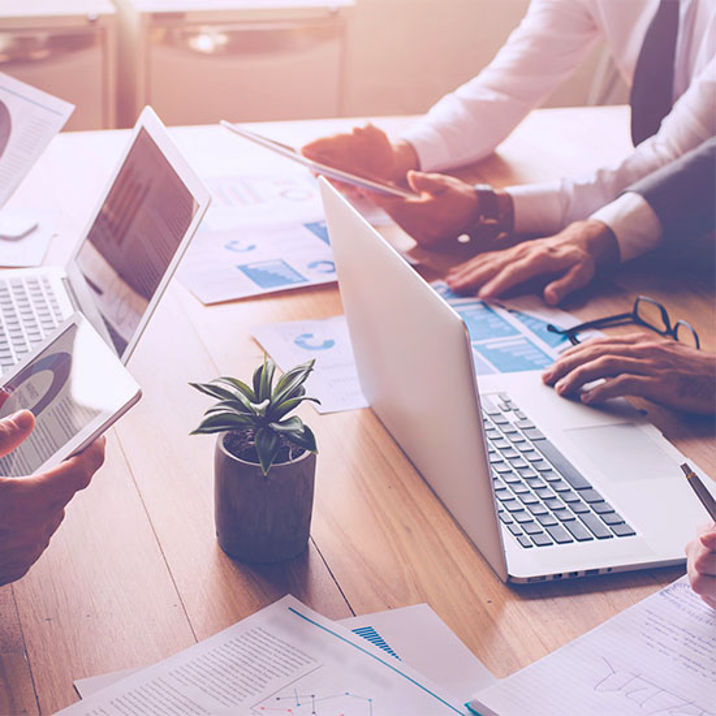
How wide is the paper with pie chart at pixel (259, 240) from the gripper's point of view?
=> 0.19 metres.
Which is further off, the laptop keyboard at pixel (542, 484) or the tablet at pixel (320, 167)?
=> The tablet.
Bigger in real life: the tablet at pixel (320, 167) or the eyeglasses at pixel (638, 316)?
=> The tablet.
